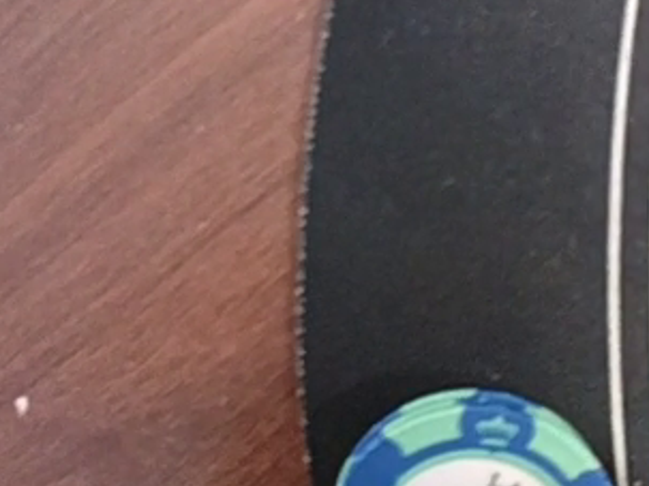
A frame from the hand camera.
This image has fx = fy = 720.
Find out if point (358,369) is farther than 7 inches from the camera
nope
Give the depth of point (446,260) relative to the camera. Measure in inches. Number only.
4.1
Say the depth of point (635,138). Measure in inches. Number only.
3.8
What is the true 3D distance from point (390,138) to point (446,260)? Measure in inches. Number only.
0.8
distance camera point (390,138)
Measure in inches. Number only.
4.2
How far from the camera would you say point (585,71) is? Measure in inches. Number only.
3.9
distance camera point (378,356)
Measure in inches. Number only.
4.1
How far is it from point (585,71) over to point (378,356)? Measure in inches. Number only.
2.0
